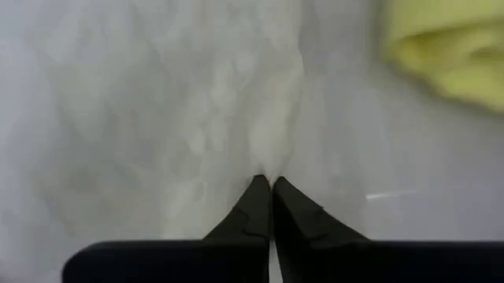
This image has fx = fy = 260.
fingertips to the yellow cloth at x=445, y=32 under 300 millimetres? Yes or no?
yes
